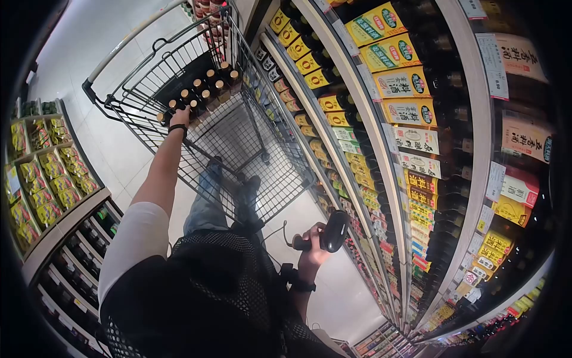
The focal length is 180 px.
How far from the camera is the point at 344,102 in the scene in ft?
1.725

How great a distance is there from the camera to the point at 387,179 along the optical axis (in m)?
0.498

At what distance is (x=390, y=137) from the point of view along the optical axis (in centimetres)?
42.0

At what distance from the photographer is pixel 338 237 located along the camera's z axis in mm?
395

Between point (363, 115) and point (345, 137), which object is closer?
point (363, 115)

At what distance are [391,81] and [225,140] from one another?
78.8 cm

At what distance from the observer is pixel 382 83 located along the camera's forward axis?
0.329m

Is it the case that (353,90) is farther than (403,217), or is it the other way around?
(403,217)

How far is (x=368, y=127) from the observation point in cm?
43.2

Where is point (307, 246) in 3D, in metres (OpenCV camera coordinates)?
(0.063, 0.198, 0.482)

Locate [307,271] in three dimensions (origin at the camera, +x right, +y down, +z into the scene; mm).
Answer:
(56, 233, 400)

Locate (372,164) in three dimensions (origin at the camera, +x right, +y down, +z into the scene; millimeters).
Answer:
(332, -43, 632)

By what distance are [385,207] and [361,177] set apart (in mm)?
180

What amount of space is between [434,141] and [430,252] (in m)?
0.525

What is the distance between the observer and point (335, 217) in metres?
0.411

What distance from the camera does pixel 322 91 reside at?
2.123 feet

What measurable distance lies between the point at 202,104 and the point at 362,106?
0.591m

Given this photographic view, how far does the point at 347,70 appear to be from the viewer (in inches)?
14.07

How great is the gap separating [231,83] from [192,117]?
0.701 ft

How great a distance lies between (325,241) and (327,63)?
48.9 centimetres
